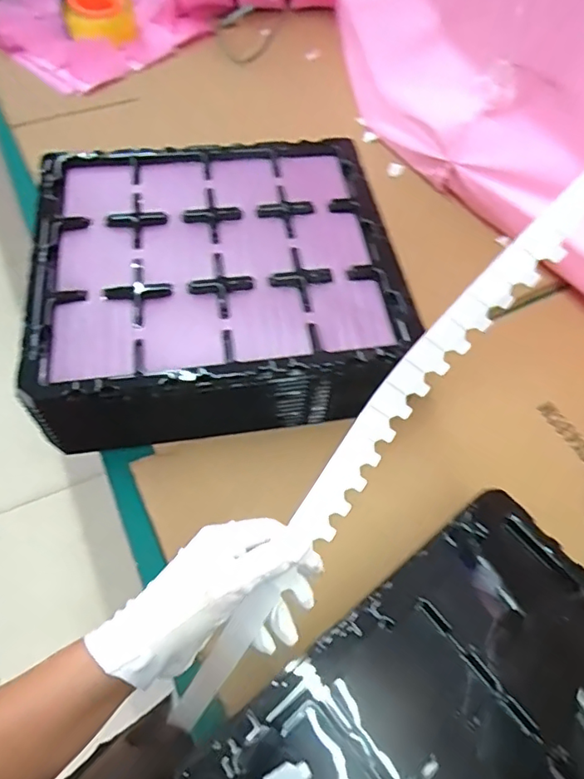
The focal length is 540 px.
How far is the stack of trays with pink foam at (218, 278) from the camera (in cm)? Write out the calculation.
Endpoints: (22, 332), (422, 332)
True size: about 45.1 cm
Size in pixels = 422 - 22 = 400 px
Distance from the camera = focal length * true size / size in pixels = 540 * 45.1 / 400 = 60.9 cm
